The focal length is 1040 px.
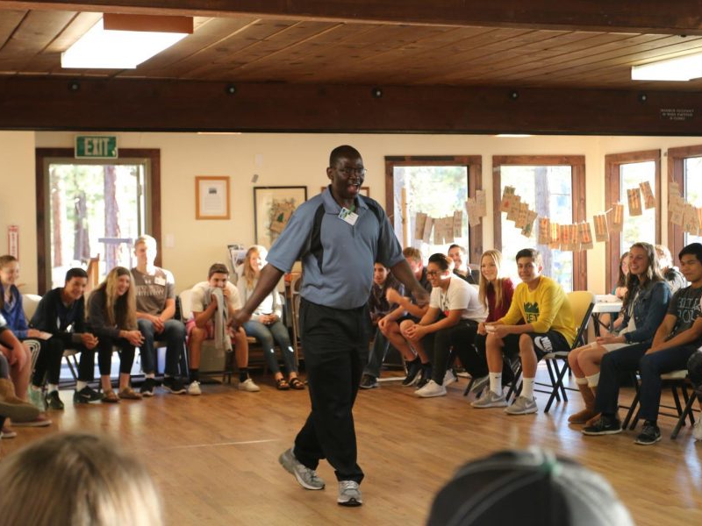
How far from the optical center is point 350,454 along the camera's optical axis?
4579 mm

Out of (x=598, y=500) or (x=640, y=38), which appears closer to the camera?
(x=598, y=500)

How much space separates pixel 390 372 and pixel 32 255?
3.55 metres

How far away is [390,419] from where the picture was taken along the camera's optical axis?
710 cm

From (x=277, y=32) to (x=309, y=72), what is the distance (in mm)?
1171

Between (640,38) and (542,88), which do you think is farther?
(542,88)

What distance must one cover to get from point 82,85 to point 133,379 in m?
3.81

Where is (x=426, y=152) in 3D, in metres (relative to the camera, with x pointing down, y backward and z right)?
(-1.19, -11.28, 0.82)

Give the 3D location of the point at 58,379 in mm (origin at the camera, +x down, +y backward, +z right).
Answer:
(875, -7831, -2203)

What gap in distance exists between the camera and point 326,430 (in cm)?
457

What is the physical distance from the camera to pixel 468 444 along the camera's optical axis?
6.14 m

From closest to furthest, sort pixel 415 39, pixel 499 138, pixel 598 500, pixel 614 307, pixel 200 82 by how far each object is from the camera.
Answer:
1. pixel 598 500
2. pixel 415 39
3. pixel 200 82
4. pixel 614 307
5. pixel 499 138

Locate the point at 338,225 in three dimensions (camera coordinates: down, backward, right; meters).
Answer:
(-0.16, -4.61, -0.06)

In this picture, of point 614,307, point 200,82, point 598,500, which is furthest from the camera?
point 614,307

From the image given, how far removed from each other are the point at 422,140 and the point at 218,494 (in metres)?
6.90

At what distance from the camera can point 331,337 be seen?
456 centimetres

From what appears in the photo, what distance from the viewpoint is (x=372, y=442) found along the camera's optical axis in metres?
6.24

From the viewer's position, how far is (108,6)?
3613 mm

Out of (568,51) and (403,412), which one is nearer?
(568,51)

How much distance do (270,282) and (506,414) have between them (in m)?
3.19

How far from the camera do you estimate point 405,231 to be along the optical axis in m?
11.2

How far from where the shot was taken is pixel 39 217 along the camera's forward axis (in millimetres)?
10073

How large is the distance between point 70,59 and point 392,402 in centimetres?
369
